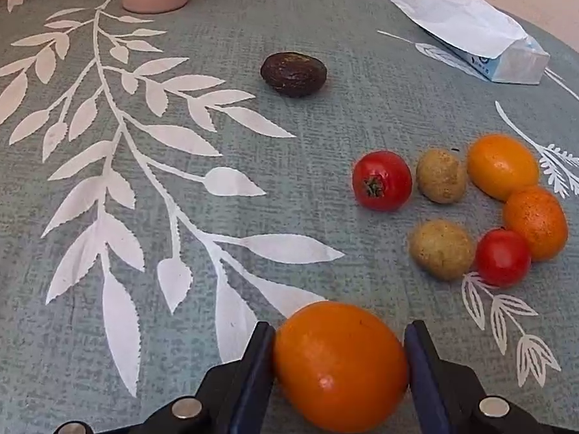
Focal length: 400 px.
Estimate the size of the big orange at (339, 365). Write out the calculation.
True size ≈ 3.6 cm
Endpoints: (295, 410), (383, 322)
Size in pixels = √((383 - 295)² + (410 - 322)²) = 124 px
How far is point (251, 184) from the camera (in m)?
0.181
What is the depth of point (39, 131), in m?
0.165
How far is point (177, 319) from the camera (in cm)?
13.0
